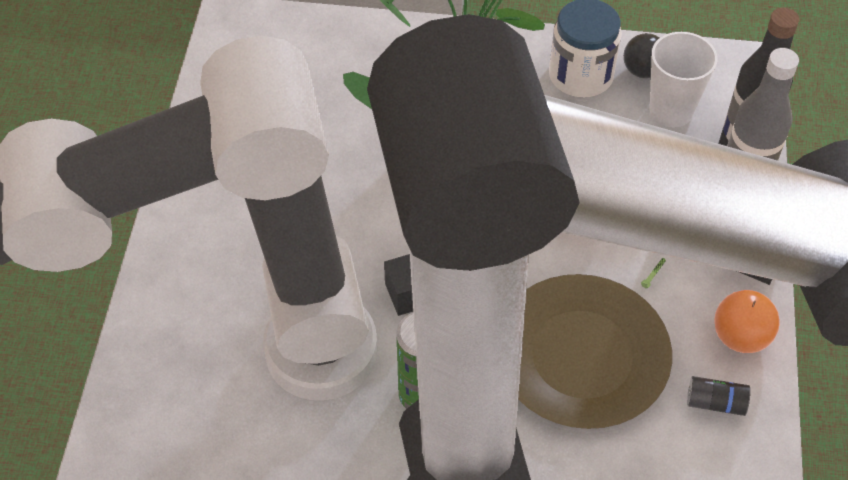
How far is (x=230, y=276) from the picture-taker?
1.478 m

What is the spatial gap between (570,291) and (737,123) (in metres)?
0.264

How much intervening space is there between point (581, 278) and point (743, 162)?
1.985 feet

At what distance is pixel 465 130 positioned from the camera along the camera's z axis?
0.731 m

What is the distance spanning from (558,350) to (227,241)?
0.406 meters

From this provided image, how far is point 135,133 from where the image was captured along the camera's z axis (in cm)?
109.4

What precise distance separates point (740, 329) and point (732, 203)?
1.850ft

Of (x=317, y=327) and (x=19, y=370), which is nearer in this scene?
(x=317, y=327)

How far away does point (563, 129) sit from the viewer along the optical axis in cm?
78.0

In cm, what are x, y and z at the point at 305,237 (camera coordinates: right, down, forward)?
(-10.8, -0.2, 117.7)

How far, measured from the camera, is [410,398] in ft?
4.426

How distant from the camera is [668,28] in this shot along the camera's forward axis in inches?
111.32

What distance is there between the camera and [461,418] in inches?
39.92

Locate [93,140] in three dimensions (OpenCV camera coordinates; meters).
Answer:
(-0.287, -0.086, 1.120)

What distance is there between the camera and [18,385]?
232.6 centimetres

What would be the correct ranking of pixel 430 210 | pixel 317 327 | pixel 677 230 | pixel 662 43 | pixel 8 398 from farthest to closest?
pixel 8 398, pixel 662 43, pixel 317 327, pixel 677 230, pixel 430 210

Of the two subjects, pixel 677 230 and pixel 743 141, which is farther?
pixel 743 141
